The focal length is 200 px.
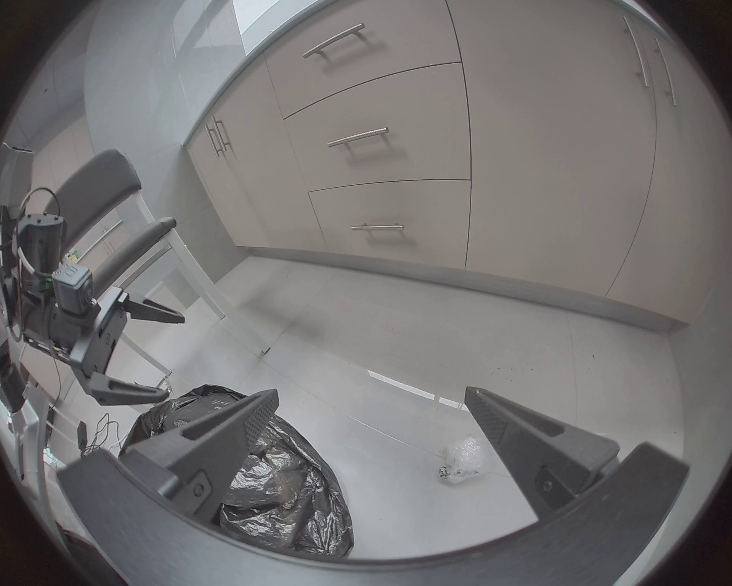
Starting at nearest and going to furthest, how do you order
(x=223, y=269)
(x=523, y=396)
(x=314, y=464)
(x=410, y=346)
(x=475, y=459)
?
(x=314, y=464)
(x=475, y=459)
(x=523, y=396)
(x=410, y=346)
(x=223, y=269)

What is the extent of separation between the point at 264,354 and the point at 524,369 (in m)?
0.691

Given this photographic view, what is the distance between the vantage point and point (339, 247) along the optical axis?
643 mm

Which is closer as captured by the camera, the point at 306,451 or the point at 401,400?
the point at 306,451

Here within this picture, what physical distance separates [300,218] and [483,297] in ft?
2.093

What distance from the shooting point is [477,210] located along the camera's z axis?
1.167ft

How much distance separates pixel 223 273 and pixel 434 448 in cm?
129.7

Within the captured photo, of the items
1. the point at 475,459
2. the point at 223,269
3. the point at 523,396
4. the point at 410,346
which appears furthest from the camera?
the point at 223,269

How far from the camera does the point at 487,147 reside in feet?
0.873

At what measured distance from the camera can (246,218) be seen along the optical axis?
2.646 feet

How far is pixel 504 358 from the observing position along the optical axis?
1.257 ft

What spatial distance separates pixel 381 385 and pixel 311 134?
2.056 ft

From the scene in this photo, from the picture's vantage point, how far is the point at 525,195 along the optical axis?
28.3 cm

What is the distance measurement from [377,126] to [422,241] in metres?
0.283

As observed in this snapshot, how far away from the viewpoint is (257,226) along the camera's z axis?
803 mm

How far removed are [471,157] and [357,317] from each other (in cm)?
48.2

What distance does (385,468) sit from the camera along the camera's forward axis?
288 mm

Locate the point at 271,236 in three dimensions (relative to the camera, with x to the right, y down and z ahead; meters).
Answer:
(-0.419, -0.253, 0.803)

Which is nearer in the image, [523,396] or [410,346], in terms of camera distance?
[523,396]

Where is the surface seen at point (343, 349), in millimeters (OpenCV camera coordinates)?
(-59, 146, 509)

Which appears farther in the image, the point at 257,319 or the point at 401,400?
the point at 257,319

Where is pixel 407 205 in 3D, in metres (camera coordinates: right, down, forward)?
(0.097, -0.204, 0.432)

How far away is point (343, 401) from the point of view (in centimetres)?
40.5
